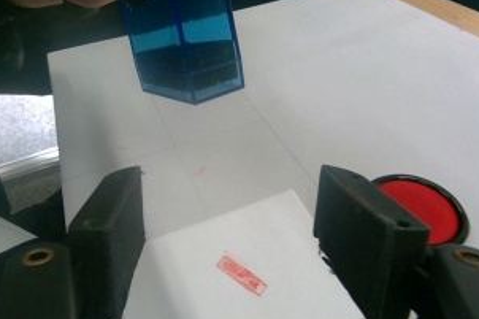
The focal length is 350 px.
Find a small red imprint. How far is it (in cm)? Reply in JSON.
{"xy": [241, 273], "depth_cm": 23.3}
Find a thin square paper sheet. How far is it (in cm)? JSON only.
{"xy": [237, 299], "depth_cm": 22.1}
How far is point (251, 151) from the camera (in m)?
0.311
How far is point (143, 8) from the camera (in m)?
0.123
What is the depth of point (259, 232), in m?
0.254
